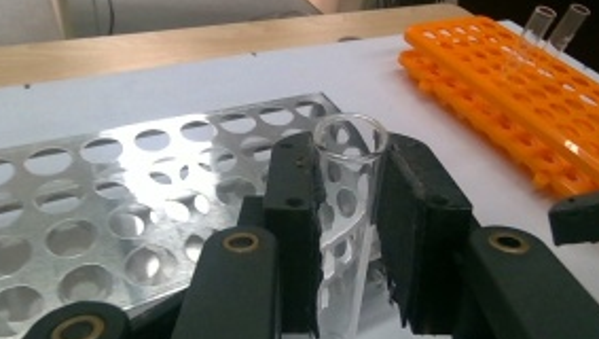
I need the actual distance from pixel (159, 151) to pixel (426, 73), not the on-screen one. Roughly is fine. Use a full sentence. -> Taking depth into account, pixel (159, 151) and pixel (426, 73) are 30 cm apart.
Please identify which of pixel (159, 151) and pixel (528, 168) is nearest the camera. Use a full sentence. -> Between pixel (159, 151) and pixel (528, 168), the one that comes first in depth is pixel (159, 151).
Need depth of pixel (13, 138) from the camera. Roughly is fine. Use a full sentence. -> Measured from the camera, pixel (13, 138) is 31 cm away.
how far away is pixel (418, 191) from the camera in this shot
Roughly is fine. Use a full sentence. -> The camera is separated from pixel (418, 191) by 8 cm.
From this vantage point, how far off is pixel (426, 73)? Roughly is fine. Use a full sentence. -> Pixel (426, 73) lies at roughly 44 cm from the camera.
